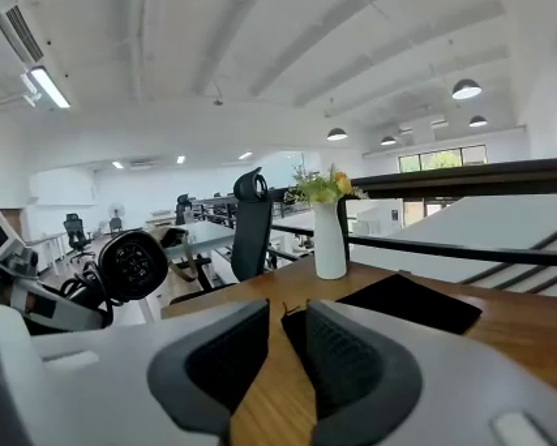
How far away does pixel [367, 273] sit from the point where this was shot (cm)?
58.2cm.

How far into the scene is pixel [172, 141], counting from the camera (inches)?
167.2in.

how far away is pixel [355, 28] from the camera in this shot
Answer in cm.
241.1cm.

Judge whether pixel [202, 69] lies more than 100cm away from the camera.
Yes.

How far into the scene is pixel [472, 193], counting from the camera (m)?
0.395m.

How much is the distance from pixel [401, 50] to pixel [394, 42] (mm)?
233mm.

